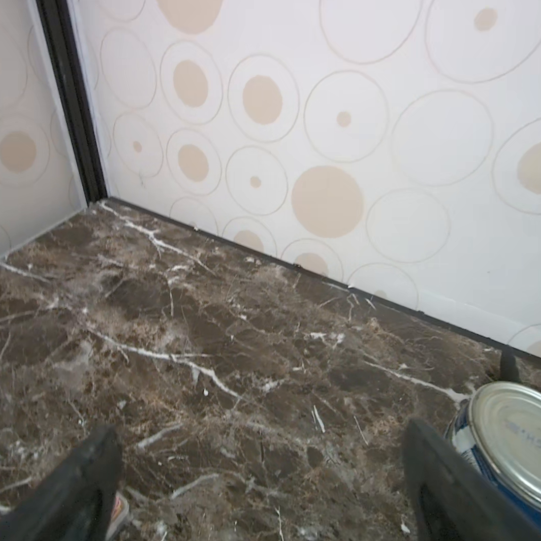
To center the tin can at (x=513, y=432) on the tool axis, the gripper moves 17 centimeters right and 12 centimeters down.
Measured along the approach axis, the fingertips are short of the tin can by 10 centimeters.
